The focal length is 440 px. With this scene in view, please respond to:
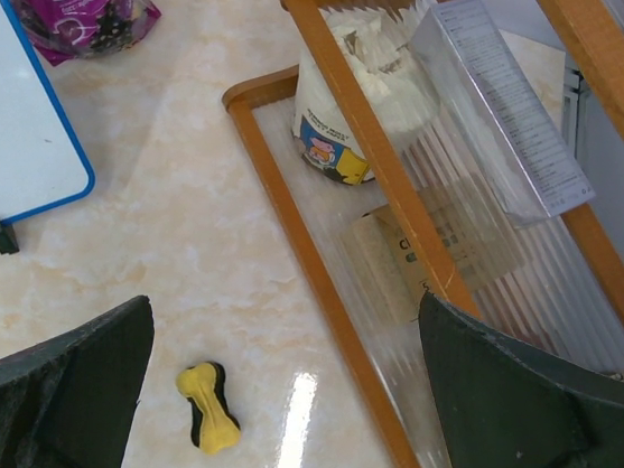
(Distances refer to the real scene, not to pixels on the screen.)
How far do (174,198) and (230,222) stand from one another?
6.0 centimetres

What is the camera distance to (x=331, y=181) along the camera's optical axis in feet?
1.515

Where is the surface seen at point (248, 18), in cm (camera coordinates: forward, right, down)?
(50.3, -7.3, -24.7)

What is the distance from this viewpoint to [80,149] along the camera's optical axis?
370 mm

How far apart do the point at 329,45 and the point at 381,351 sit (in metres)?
0.275

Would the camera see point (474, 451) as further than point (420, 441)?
No

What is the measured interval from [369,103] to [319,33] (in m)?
0.063

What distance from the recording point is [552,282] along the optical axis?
0.400 metres

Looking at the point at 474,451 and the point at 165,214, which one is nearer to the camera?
the point at 474,451

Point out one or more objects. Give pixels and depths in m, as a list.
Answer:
- white tub [322,111]: 0.353 m

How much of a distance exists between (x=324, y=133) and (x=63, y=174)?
0.229m

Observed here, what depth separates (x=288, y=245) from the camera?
0.443 m

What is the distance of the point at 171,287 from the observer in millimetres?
408

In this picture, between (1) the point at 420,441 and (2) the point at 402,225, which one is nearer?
(2) the point at 402,225

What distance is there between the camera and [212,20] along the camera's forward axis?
492 millimetres

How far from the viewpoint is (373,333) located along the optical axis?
426mm

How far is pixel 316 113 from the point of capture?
361 millimetres

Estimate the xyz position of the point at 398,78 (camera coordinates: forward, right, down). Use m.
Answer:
(0.347, 0.067, -0.121)
